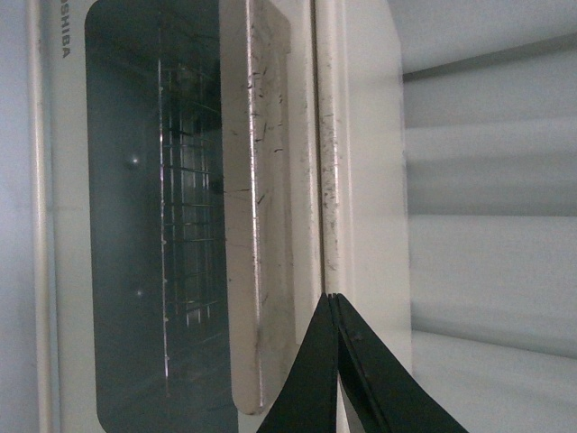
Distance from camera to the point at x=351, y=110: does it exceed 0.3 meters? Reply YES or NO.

NO.

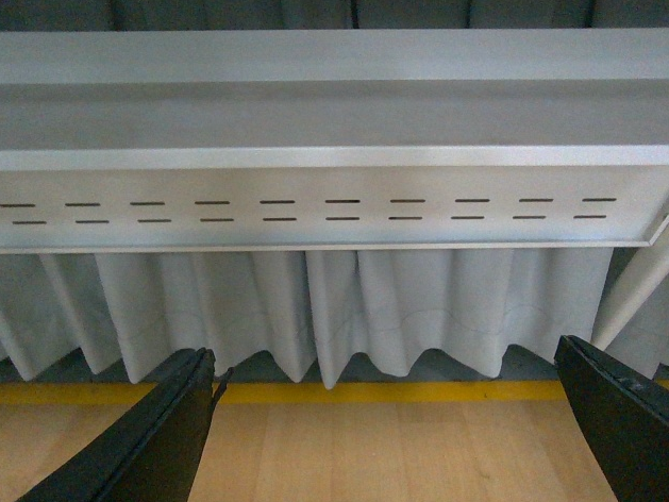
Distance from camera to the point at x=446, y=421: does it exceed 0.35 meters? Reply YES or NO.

YES.

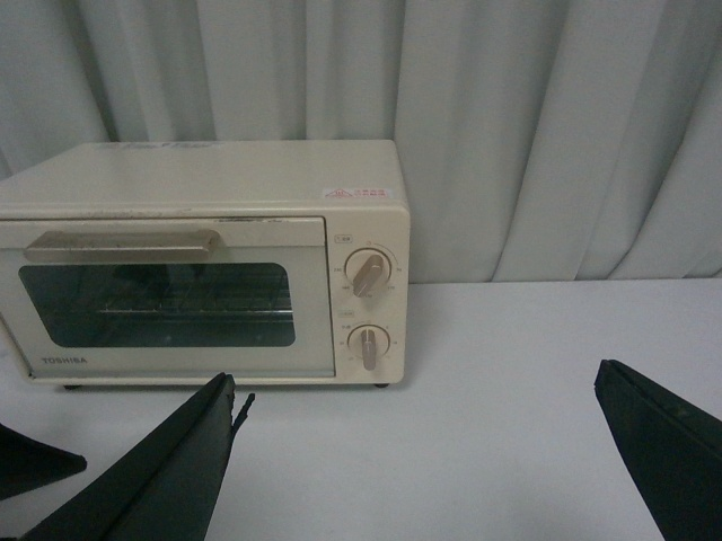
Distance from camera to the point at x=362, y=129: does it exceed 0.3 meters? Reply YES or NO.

YES.

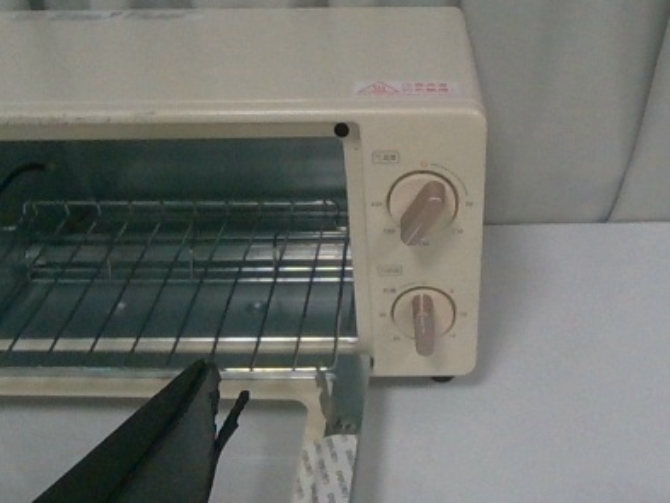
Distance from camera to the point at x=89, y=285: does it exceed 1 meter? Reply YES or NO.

NO.

